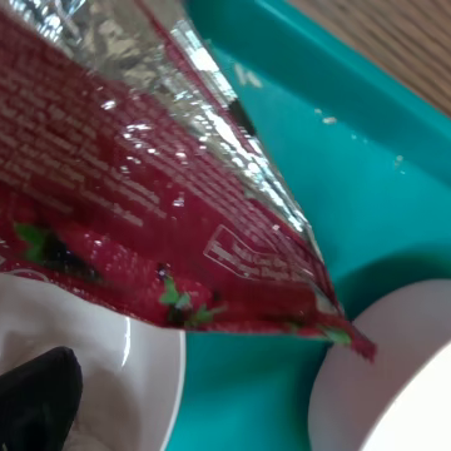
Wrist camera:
As the gripper's camera sees it, which way, up or down, to aim at the teal tray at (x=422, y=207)? Reply in plain English.
Answer:
Go up.
How far must the arm move sideways so the gripper is aligned with the teal tray? Report lengths in cm. Reply in plain English.
Answer:
5.7 cm to the right, approximately.
gripper pushed 5 cm where it points... still short of the teal tray? Write 1 for yes and 0 for no.
Answer:
1
